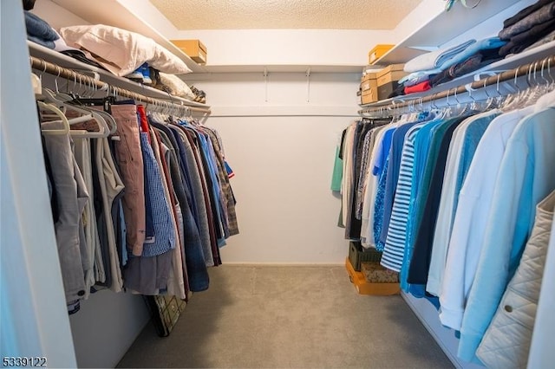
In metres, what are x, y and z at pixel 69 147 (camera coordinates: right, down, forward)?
(-0.61, -0.11, 0.75)

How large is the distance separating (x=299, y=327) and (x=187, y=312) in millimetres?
881

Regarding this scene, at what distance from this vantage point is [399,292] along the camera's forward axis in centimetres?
224

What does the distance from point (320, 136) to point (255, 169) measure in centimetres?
74

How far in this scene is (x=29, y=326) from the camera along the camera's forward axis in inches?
15.4

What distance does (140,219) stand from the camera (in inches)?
39.2

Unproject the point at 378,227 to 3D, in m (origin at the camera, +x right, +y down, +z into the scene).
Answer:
(0.57, 0.24, 1.45)

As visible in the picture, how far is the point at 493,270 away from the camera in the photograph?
692 mm

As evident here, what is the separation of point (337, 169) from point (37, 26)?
7.13 feet

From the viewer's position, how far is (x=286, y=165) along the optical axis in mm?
2633

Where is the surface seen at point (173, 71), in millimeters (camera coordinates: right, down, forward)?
(-643, -696, 1574)

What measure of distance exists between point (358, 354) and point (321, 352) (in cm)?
23

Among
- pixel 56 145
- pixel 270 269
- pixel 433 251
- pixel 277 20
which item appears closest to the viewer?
pixel 56 145

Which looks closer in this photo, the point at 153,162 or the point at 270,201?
the point at 153,162

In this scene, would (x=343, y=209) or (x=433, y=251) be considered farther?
(x=343, y=209)

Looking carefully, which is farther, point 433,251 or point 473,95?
point 473,95

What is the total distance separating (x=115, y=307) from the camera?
1543 mm

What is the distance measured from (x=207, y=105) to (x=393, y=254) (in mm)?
2096

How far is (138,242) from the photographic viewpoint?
1.01m

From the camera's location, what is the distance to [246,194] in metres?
2.70

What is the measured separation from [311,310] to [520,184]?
1722 mm

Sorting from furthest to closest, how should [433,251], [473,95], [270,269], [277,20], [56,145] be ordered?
[270,269]
[277,20]
[473,95]
[433,251]
[56,145]

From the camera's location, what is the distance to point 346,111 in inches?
98.7
